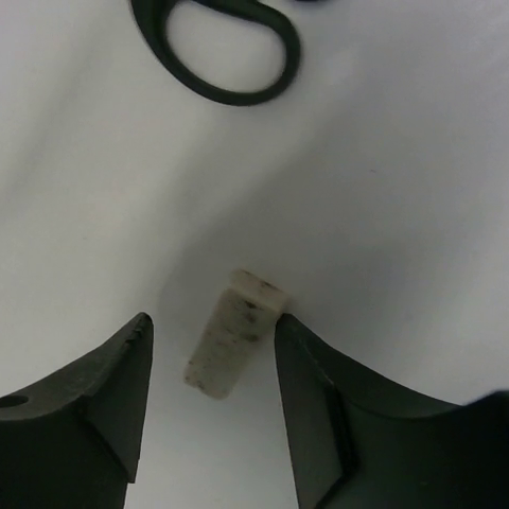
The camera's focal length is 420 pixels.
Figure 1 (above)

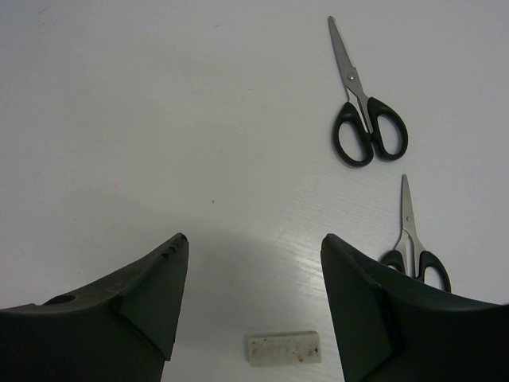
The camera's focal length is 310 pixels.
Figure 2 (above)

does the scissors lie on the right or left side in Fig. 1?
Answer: Left
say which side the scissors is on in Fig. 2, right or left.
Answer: Right
